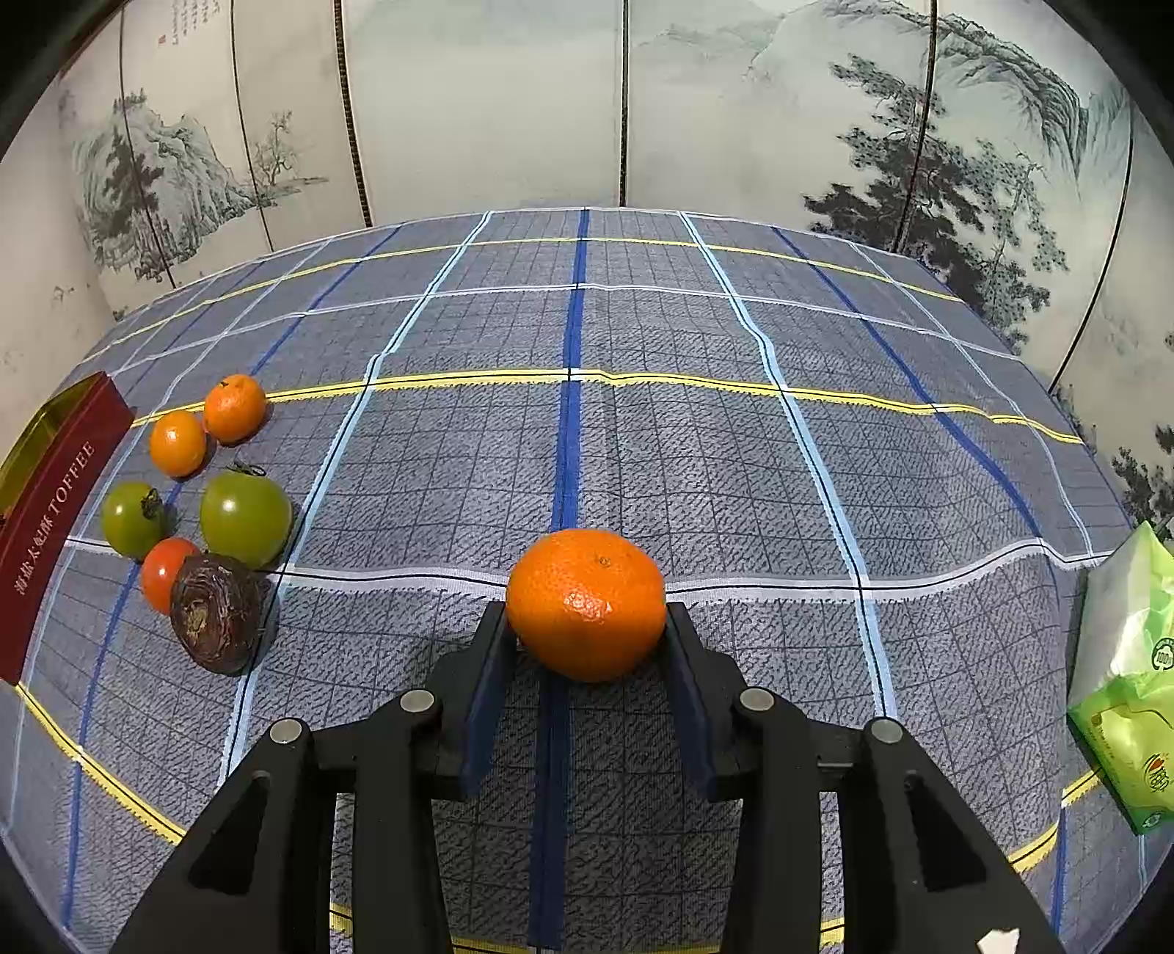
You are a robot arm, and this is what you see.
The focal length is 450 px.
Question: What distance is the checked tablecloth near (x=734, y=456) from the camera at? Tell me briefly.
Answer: From the viewpoint of this photo, the checked tablecloth near (x=734, y=456) is 170 mm away.

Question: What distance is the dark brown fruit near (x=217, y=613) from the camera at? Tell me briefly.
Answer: From the viewpoint of this photo, the dark brown fruit near (x=217, y=613) is 100 mm away.

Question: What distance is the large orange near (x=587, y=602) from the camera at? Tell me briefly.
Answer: From the viewpoint of this photo, the large orange near (x=587, y=602) is 99 mm away.

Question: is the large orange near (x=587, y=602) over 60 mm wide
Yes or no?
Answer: no

